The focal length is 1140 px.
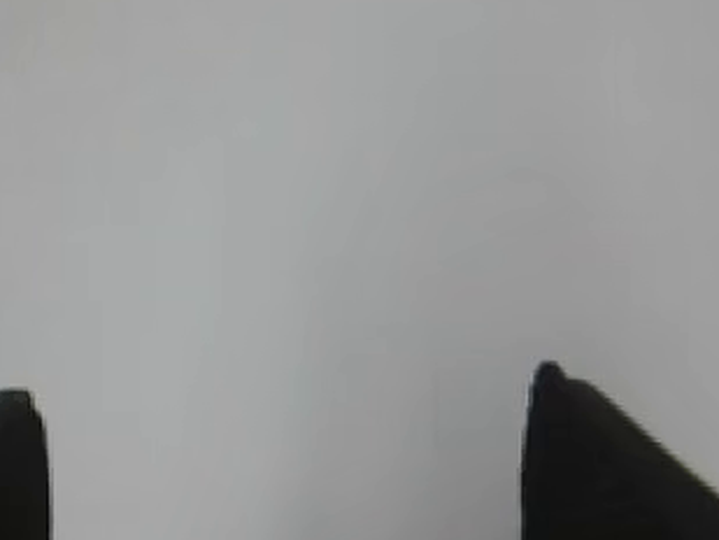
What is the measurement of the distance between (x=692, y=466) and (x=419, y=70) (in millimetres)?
176

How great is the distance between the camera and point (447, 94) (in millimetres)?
432

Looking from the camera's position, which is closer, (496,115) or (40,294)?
(40,294)

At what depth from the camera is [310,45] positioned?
1.456 feet

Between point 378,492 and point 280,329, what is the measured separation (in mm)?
64

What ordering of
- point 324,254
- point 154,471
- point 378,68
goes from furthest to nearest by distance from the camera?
point 378,68 > point 324,254 > point 154,471

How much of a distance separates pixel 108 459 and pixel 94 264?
0.235 ft

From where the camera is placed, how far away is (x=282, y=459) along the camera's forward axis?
35.2 centimetres

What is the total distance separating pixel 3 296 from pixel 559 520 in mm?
303

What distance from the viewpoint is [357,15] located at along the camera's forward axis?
17.82 inches

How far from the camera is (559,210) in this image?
405mm

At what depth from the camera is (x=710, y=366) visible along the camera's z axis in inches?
14.73

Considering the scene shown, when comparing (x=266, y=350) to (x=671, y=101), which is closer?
(x=266, y=350)

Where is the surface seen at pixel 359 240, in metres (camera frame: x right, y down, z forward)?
(0.000, -0.010, 0.396)

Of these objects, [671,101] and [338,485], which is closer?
[338,485]

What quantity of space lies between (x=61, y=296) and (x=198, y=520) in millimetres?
92

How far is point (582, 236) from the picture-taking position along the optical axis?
39.9 cm

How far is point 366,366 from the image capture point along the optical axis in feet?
1.212

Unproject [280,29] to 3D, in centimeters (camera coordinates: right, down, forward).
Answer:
(-3.1, -9.6, 44.8)

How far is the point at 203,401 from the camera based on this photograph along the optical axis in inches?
14.21

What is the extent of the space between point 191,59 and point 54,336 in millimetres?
128

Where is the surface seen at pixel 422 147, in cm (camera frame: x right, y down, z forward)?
(2.3, -4.5, 41.8)

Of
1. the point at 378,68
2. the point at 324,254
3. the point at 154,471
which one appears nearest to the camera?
the point at 154,471
